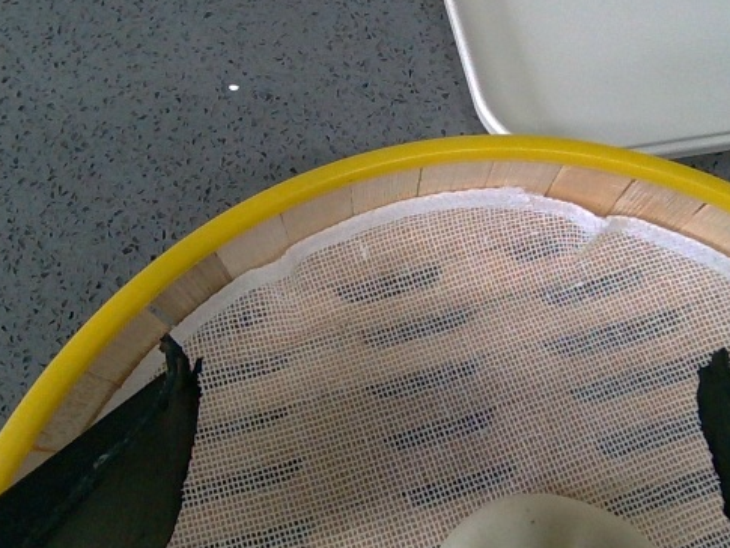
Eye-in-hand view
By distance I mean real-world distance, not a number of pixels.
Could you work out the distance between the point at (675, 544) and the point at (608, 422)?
3.1 cm

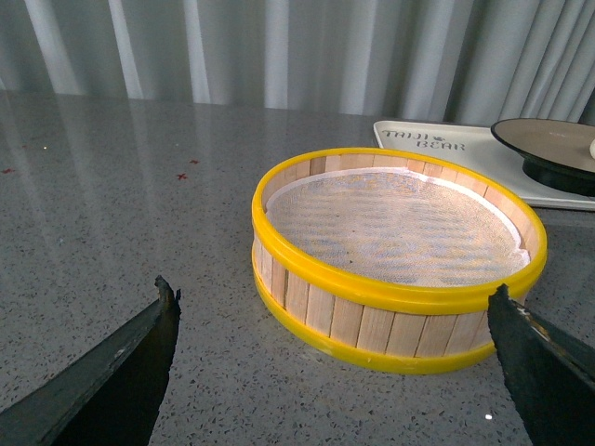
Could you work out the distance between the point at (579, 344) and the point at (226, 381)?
19.0 cm

